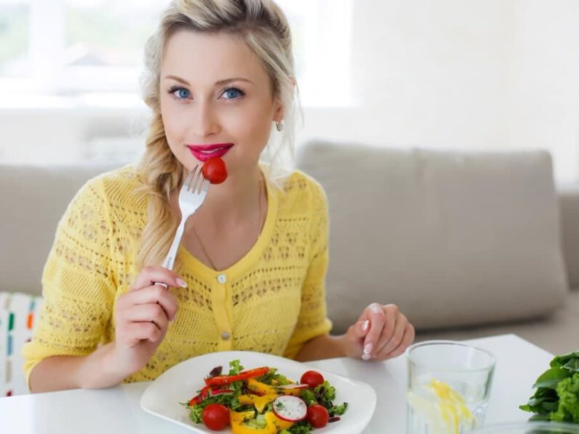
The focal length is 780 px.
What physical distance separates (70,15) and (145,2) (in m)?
0.36

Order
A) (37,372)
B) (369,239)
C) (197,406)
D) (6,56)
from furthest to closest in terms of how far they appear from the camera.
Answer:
(6,56) → (369,239) → (37,372) → (197,406)

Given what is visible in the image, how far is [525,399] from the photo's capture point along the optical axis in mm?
1138

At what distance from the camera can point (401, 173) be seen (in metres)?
2.34

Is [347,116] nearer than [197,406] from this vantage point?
No

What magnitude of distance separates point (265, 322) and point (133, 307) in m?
0.42

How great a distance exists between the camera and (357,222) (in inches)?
88.7

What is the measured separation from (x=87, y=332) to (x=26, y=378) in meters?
0.15

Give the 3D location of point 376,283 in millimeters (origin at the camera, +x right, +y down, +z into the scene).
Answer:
(254, 193, 2256)

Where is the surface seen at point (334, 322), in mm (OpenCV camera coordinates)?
(131, 304, 2240)

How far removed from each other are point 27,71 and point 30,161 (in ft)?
1.68

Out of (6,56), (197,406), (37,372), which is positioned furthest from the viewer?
(6,56)

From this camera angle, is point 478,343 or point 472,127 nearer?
point 478,343

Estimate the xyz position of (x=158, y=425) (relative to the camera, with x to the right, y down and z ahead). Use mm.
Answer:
(-174, 277, 1029)

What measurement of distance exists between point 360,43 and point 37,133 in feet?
5.36

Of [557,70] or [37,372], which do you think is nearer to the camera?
[37,372]

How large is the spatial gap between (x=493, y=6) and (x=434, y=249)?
89.0 inches

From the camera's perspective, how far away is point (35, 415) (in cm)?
104

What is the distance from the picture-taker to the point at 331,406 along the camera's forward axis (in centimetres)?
106

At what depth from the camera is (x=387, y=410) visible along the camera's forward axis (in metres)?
1.10

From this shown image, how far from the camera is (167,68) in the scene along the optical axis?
50.7 inches

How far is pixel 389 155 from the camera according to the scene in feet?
7.74

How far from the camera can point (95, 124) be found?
11.6 ft
